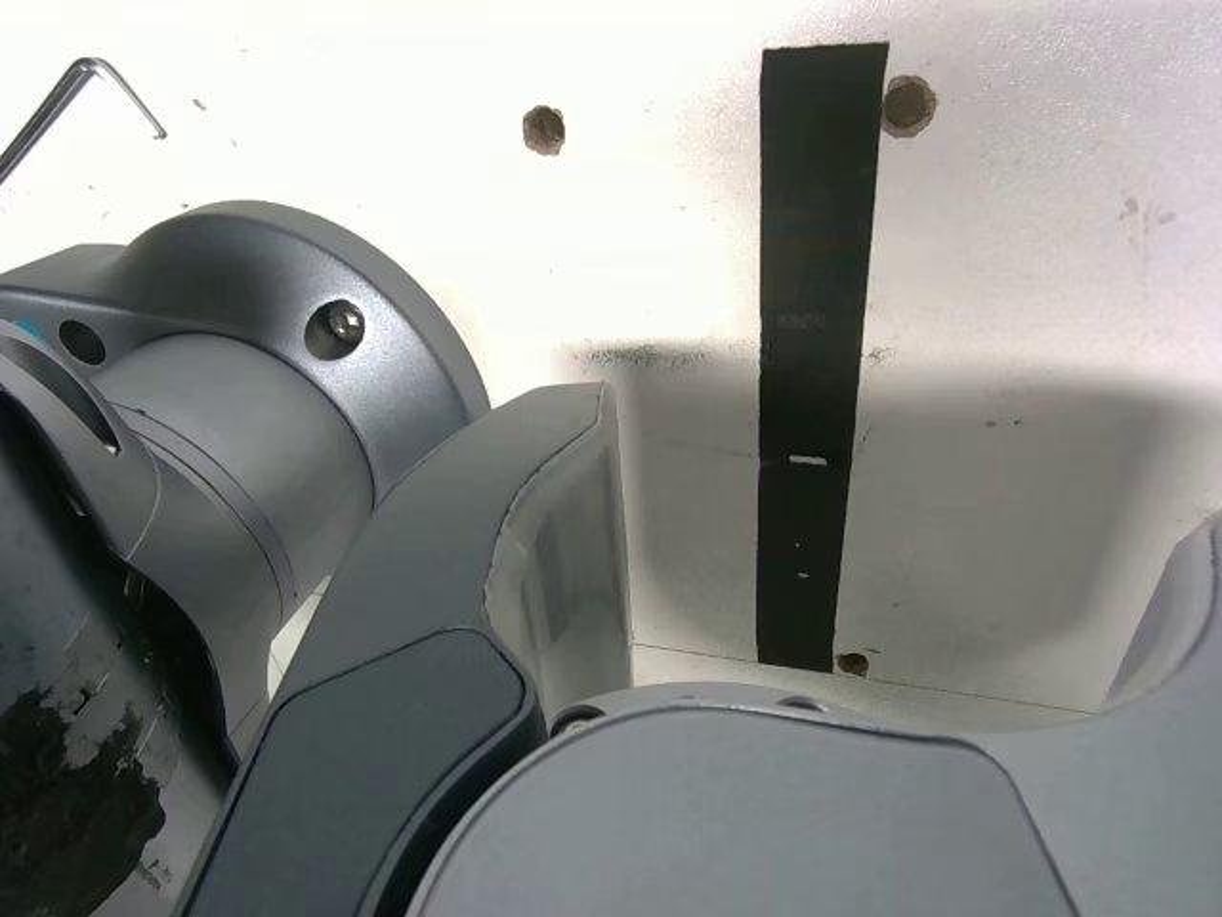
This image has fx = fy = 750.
Operator: Any idea how wide the narrow black strip is? No need to be exact. Don't use digits.
Robot: two centimetres
Operator: Tell me the distance from the viewpoint to the narrow black strip. No need to be exact. Don't use digits.
Robot: twelve centimetres
